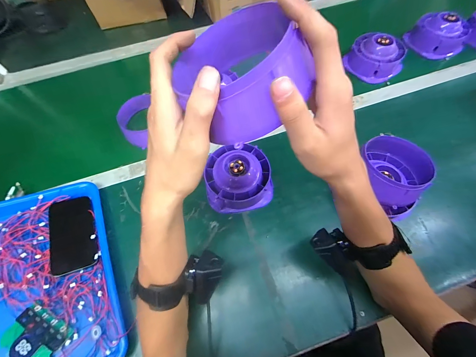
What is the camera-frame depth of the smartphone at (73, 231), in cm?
41.9
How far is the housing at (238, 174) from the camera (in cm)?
44.7
